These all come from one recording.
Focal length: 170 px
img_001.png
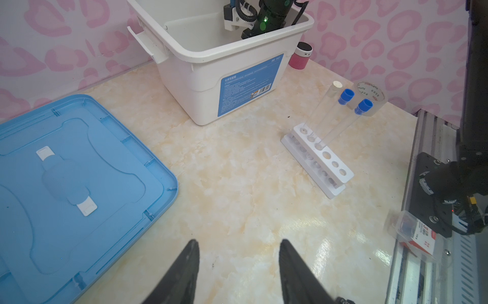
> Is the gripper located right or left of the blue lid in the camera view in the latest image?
Right
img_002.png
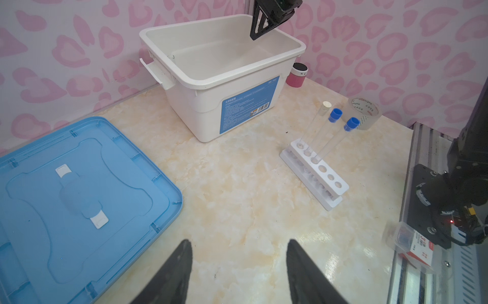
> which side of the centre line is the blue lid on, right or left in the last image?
Left
